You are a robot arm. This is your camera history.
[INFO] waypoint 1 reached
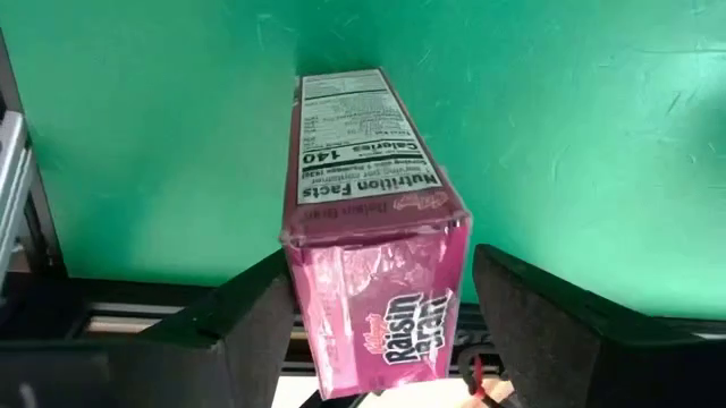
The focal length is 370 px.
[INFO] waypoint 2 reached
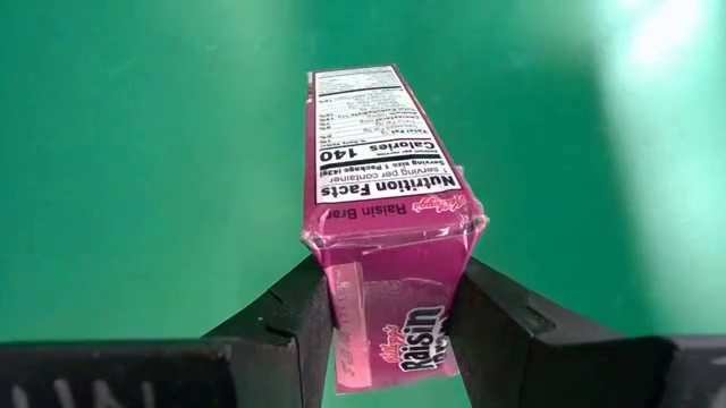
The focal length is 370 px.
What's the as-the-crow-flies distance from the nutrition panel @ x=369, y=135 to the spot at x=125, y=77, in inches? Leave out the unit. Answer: 9.9
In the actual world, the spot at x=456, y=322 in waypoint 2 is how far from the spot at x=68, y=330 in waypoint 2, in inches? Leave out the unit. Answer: 11.0
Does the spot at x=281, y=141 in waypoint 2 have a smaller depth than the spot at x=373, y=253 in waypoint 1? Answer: nope
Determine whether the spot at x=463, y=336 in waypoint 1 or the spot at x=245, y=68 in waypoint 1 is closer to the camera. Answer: spot at x=245, y=68 in waypoint 1
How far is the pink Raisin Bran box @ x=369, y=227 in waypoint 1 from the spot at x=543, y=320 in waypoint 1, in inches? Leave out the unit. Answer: 1.6
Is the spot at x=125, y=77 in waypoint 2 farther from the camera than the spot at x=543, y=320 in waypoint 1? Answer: yep
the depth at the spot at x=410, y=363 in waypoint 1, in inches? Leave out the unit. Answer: 4.2
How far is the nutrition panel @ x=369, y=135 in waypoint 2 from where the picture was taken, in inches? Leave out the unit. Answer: 4.2
